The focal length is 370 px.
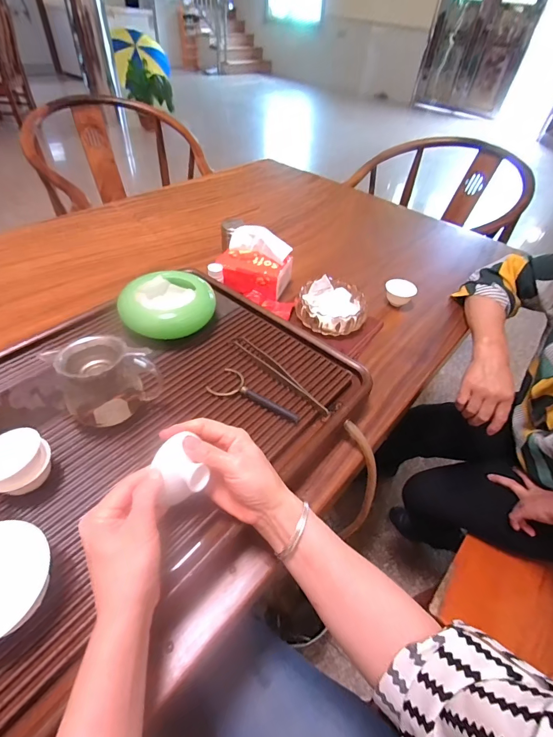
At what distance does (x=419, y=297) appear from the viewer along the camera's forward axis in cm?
75.8

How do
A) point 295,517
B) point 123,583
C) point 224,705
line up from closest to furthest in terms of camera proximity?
point 123,583
point 295,517
point 224,705

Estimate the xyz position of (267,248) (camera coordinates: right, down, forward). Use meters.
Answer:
(-0.018, -0.225, 0.688)

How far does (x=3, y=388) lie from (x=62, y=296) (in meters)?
0.272

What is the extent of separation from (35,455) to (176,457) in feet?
0.484

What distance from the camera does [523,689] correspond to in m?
0.271

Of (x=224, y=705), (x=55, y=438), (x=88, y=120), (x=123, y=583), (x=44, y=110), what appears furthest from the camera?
(x=88, y=120)

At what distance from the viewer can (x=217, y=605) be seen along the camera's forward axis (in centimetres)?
37.0

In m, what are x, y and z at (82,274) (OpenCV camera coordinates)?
(-0.393, -0.191, 0.741)

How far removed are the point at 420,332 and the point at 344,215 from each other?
1.500ft

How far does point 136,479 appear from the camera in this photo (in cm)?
32.6

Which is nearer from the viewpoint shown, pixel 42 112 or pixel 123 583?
pixel 123 583

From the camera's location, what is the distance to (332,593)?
1.136 feet

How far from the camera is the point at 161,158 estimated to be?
5.162 feet

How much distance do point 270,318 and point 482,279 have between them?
43.7 centimetres

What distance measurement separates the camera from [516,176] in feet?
4.760

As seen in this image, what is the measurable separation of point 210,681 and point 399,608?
350 millimetres

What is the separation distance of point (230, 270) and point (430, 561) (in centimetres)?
97.2

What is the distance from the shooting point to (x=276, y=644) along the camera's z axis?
526 mm

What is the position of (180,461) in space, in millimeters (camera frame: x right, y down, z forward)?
(-91, 88, 346)

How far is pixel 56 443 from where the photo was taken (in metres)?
0.424

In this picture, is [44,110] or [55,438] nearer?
[55,438]

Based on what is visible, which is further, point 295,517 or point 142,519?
point 295,517
